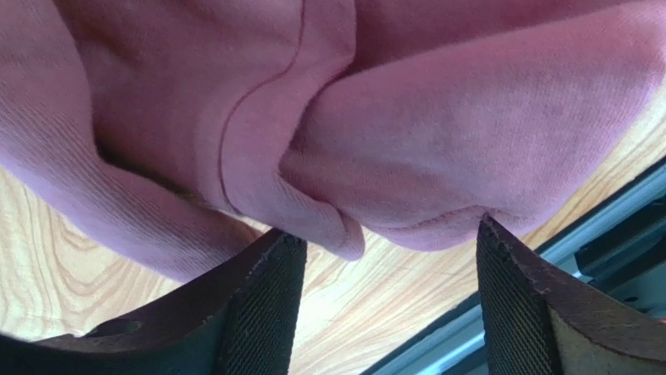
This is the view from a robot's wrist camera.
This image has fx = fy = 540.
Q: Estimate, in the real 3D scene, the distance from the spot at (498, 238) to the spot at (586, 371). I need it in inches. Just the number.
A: 2.5
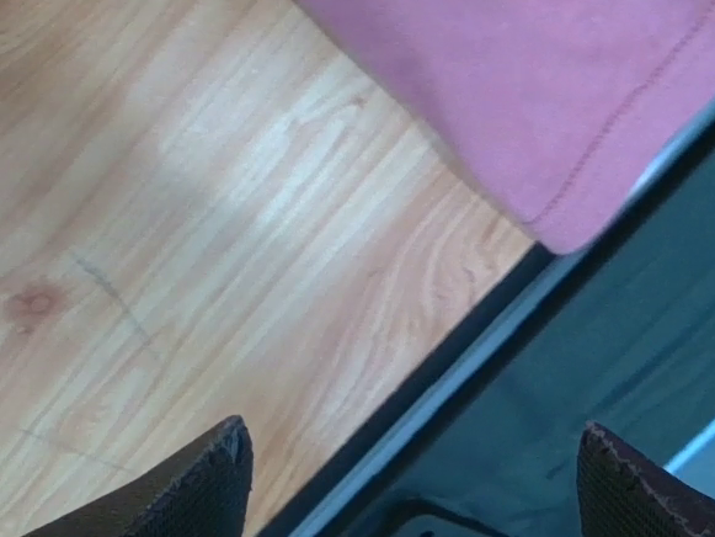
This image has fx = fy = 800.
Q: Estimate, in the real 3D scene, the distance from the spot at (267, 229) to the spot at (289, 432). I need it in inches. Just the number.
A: 3.2
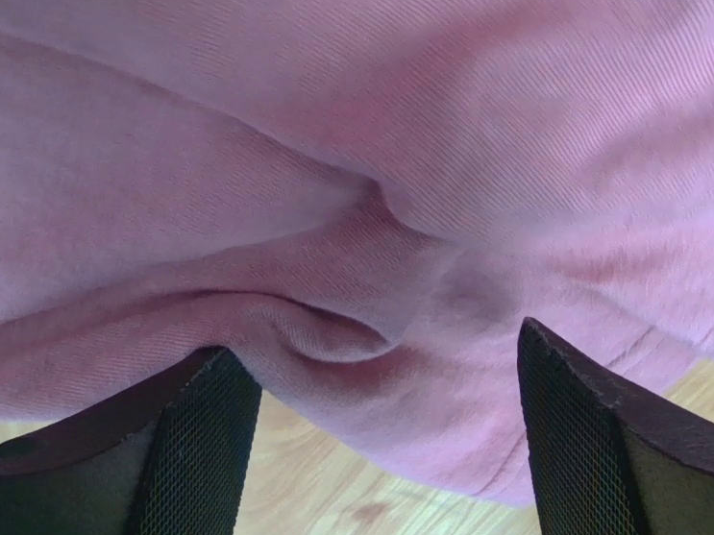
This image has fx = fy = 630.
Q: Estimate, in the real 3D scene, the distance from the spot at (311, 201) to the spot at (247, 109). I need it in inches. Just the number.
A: 0.9
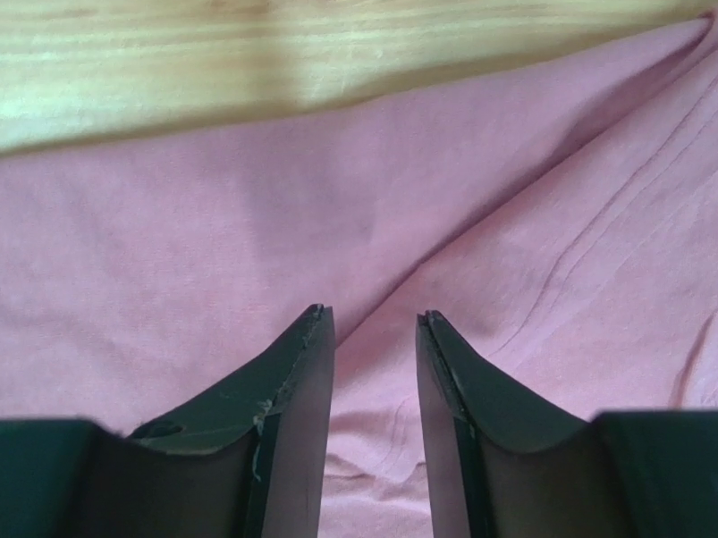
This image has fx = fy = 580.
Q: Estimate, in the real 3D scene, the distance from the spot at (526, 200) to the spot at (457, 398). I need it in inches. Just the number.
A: 4.2
